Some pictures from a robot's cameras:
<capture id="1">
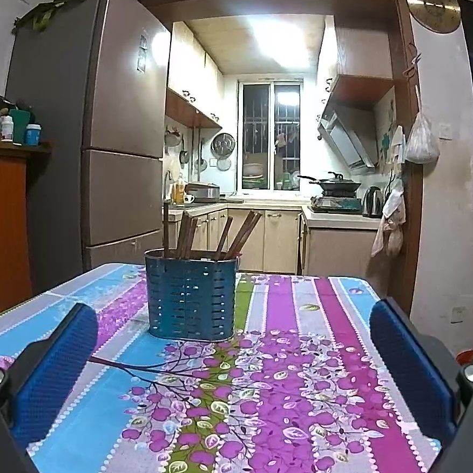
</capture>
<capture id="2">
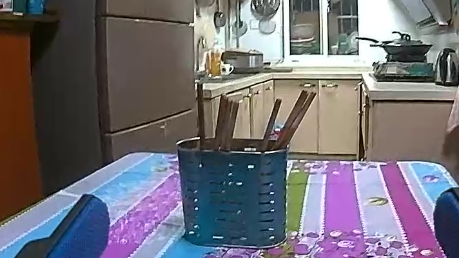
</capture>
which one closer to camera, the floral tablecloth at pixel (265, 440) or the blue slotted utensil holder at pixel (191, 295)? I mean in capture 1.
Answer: the floral tablecloth
